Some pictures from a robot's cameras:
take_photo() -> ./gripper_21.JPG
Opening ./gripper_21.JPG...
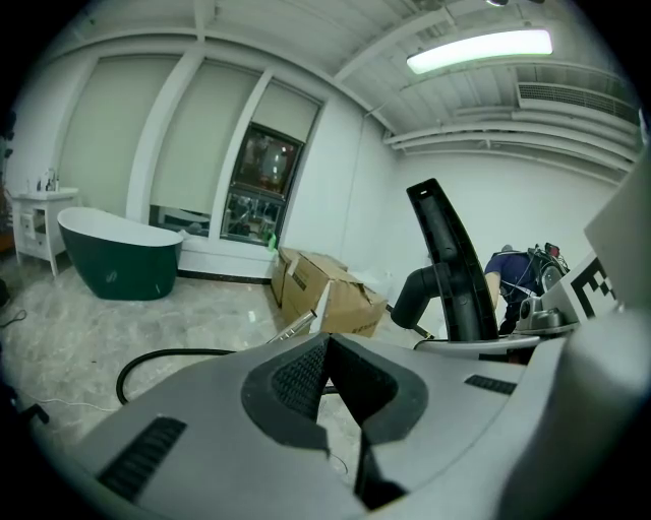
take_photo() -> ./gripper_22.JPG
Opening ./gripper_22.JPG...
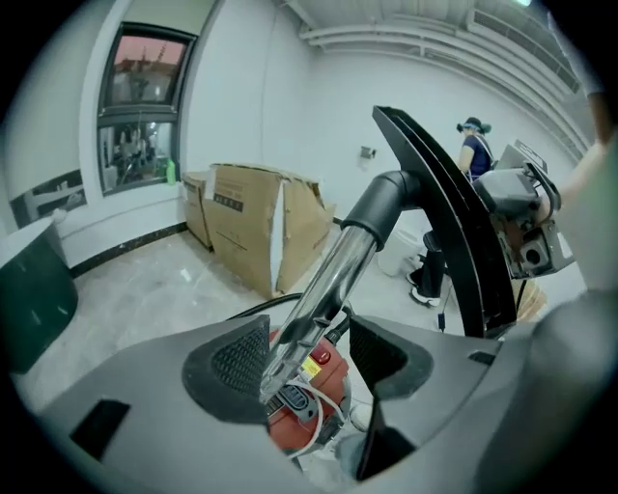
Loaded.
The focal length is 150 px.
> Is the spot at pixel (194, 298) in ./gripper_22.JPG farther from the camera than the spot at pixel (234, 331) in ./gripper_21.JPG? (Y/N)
N
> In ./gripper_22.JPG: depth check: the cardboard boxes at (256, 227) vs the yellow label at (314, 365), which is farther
the cardboard boxes
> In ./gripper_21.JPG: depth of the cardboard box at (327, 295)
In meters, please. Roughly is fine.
0.9 m
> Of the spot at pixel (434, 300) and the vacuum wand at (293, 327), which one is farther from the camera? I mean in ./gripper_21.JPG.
the spot at pixel (434, 300)
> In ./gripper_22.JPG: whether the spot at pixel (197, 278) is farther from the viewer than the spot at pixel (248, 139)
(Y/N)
N
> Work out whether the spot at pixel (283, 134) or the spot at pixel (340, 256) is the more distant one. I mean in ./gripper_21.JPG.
the spot at pixel (340, 256)
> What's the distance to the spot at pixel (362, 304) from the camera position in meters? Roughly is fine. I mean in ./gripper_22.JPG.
0.9 m
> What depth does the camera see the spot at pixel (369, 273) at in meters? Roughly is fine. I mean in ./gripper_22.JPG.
1.3 m
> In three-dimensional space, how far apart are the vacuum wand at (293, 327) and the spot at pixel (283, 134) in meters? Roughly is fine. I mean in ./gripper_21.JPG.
2.1 m
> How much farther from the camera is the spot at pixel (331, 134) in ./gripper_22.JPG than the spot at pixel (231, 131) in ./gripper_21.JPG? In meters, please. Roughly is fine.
0.4 m
